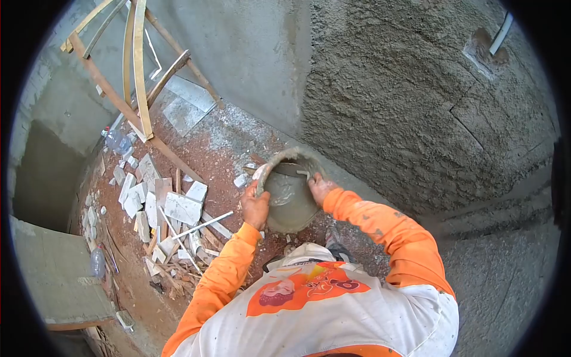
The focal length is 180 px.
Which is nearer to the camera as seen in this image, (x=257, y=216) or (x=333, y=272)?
(x=333, y=272)

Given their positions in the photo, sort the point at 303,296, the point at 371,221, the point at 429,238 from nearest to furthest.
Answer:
the point at 303,296 < the point at 429,238 < the point at 371,221

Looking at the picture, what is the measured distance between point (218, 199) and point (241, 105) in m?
0.955

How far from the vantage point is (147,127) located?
2.857 ft

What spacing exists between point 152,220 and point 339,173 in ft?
5.766

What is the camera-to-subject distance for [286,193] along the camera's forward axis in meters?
0.674

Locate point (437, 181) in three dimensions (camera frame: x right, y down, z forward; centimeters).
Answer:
(78.8, -1.0, 72.9)

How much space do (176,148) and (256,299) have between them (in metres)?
1.966

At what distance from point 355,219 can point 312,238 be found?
0.990 m

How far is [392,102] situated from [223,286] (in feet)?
2.758

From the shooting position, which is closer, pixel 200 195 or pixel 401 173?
pixel 401 173

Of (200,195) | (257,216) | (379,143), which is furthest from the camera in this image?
(200,195)

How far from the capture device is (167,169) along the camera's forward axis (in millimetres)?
1613

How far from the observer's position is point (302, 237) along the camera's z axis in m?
1.322

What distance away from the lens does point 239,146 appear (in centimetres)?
162.5

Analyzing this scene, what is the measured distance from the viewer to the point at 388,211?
342mm

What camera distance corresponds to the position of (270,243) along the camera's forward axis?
1295 mm

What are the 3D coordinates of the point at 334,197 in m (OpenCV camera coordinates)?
(0.117, 0.036, 0.456)

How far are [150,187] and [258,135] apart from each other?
1.243 m

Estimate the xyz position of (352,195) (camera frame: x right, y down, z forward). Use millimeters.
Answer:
(160, 31, 440)

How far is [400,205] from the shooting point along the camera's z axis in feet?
3.974

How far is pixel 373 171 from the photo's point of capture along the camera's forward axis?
3.760ft

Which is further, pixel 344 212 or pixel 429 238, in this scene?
pixel 344 212
